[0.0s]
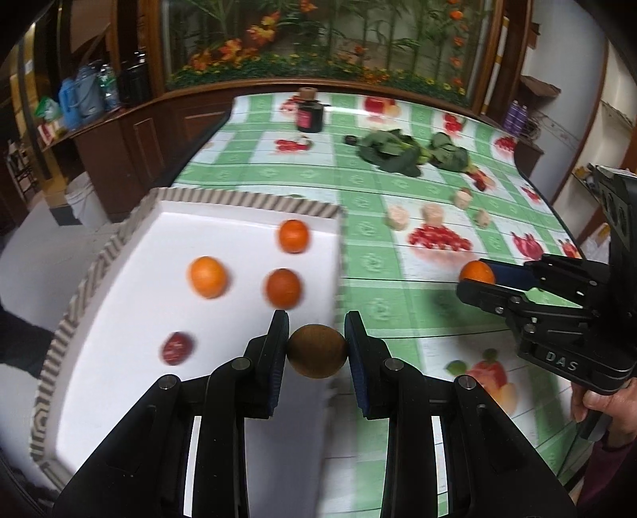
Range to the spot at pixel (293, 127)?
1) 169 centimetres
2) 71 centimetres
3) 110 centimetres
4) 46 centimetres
4
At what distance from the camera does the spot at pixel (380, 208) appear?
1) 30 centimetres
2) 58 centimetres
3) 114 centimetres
1
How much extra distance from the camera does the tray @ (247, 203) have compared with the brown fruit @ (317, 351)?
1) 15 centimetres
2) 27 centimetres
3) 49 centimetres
1
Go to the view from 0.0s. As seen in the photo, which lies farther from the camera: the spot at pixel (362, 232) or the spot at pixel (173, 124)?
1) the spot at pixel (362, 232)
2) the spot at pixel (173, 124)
2
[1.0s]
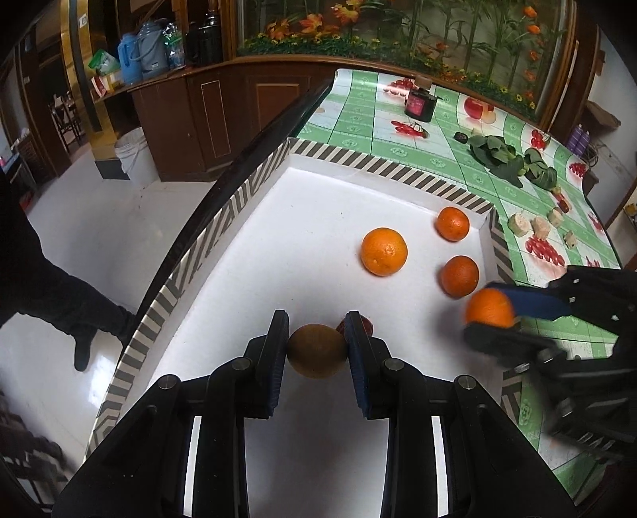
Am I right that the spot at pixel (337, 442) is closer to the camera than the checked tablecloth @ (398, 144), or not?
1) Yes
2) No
1
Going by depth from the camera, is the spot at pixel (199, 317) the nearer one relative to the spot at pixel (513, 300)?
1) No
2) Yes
1
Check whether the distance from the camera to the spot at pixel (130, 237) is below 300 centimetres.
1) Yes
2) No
1
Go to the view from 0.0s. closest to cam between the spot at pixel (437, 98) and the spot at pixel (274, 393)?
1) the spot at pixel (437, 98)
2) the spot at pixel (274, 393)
2
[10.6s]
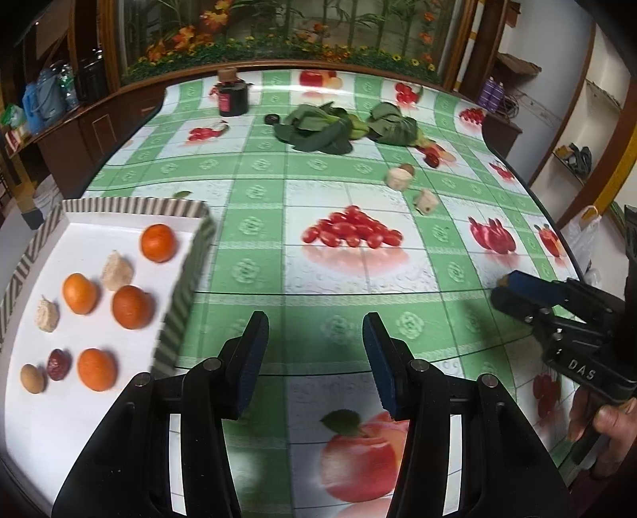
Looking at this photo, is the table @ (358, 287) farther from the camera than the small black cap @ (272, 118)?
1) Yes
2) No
2
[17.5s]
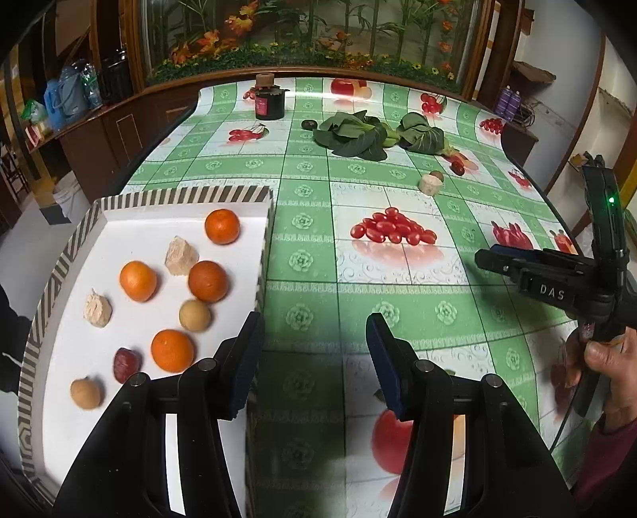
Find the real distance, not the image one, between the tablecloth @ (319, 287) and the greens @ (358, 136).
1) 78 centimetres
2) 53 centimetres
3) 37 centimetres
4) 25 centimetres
4
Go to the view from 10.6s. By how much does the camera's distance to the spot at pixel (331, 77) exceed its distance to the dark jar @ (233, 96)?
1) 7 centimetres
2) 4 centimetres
1
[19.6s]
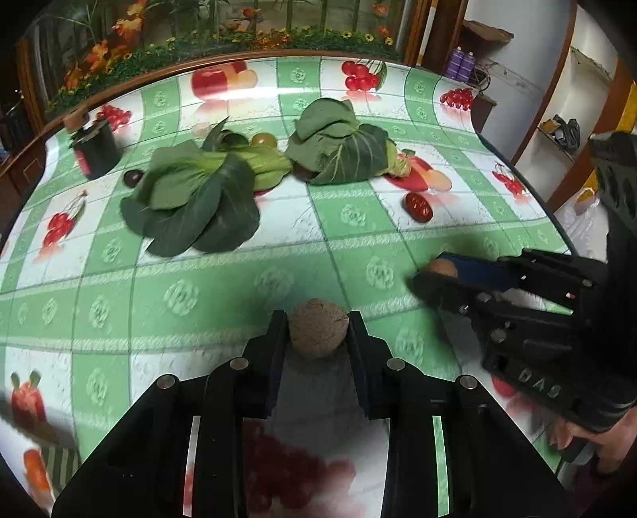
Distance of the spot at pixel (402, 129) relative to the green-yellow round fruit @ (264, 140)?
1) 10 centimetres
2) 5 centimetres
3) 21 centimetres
3
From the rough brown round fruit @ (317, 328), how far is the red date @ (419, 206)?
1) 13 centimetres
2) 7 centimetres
1
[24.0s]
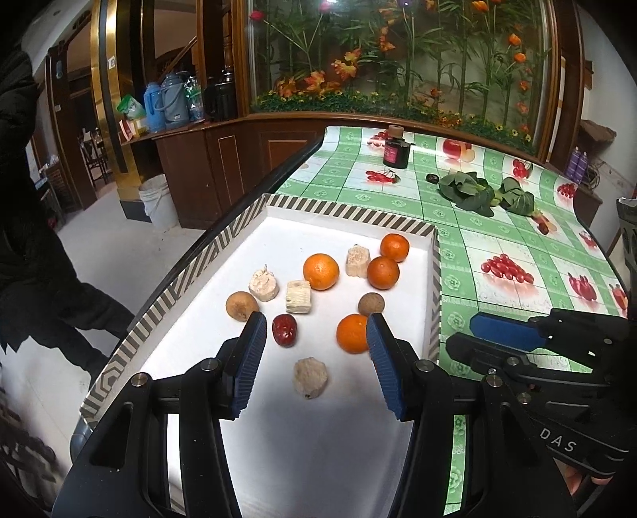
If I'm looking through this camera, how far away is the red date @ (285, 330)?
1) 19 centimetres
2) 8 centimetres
1
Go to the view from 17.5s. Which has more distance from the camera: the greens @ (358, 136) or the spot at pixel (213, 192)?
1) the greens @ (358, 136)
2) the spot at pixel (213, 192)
1
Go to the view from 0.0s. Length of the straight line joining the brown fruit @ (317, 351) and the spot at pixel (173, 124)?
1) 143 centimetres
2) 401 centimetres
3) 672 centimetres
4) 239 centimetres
1
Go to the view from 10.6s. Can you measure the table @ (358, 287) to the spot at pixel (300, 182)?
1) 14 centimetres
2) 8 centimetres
1
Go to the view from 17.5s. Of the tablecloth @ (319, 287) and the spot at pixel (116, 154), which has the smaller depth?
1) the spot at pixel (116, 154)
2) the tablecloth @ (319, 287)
2
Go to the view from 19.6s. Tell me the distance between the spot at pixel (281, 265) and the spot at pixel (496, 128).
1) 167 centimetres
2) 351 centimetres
1
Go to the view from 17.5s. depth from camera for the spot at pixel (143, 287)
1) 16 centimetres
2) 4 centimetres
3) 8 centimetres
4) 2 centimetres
1
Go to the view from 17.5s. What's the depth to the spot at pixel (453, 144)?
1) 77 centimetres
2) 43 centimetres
2
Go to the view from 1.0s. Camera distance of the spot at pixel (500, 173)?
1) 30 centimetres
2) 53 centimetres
1
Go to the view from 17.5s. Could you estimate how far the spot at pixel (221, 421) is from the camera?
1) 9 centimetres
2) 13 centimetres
2
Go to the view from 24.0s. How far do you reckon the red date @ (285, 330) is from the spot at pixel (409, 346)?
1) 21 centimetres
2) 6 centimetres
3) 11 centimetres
3
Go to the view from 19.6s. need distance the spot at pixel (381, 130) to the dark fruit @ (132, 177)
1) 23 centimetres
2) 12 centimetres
1
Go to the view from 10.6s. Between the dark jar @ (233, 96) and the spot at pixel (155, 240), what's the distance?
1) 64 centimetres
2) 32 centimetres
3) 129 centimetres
2
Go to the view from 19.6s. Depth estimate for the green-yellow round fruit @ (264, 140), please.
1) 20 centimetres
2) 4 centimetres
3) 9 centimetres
1
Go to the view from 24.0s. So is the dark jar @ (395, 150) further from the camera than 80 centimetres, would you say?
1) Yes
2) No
2
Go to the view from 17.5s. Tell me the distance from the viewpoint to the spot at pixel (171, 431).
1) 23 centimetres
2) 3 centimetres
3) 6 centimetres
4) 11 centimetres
4
